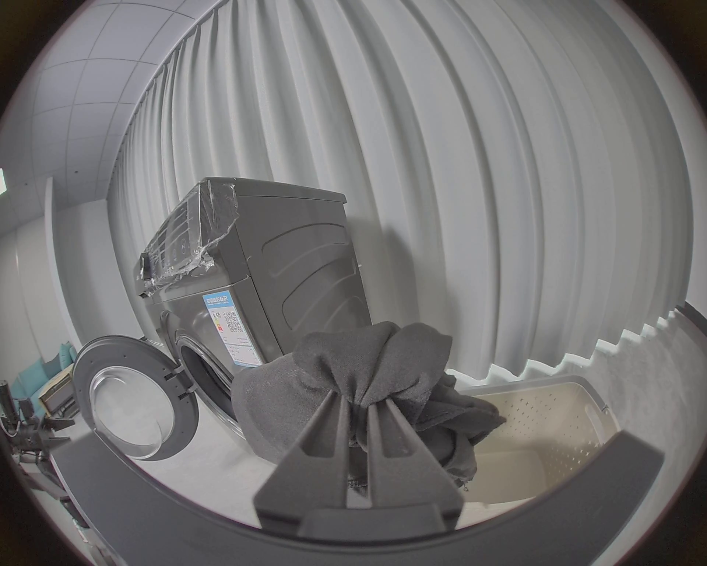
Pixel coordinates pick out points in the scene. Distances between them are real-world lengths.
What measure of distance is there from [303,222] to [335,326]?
21.1 centimetres

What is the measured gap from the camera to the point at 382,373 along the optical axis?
77 mm

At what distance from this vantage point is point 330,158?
589 millimetres

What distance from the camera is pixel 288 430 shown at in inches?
3.32

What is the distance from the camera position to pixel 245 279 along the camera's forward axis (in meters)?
0.205

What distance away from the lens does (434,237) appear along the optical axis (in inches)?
25.23

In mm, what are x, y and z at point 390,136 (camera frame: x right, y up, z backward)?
(113, 464, -511)

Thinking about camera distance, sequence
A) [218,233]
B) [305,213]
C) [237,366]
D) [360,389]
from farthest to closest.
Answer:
1. [305,213]
2. [237,366]
3. [218,233]
4. [360,389]

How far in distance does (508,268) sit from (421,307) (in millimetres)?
357

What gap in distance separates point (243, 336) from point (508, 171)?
805 millimetres

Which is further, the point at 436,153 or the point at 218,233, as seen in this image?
the point at 436,153

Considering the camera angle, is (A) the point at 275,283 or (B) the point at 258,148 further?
(B) the point at 258,148

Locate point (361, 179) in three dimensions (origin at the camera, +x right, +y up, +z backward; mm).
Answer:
(24, 373, -643)

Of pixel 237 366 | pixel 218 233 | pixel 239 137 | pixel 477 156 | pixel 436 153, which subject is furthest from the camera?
pixel 239 137

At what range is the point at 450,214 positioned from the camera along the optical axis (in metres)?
0.603

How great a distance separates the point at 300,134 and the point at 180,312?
76.3 centimetres

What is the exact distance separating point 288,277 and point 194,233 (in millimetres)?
141

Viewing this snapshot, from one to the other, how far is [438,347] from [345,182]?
66.5 centimetres

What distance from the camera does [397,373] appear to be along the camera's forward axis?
0.247ft

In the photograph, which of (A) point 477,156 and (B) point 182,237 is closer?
(B) point 182,237

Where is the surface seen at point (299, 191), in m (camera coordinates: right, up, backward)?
(-0.102, 0.169, -0.327)

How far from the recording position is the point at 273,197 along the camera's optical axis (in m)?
0.261

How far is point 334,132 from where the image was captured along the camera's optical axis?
0.571 meters
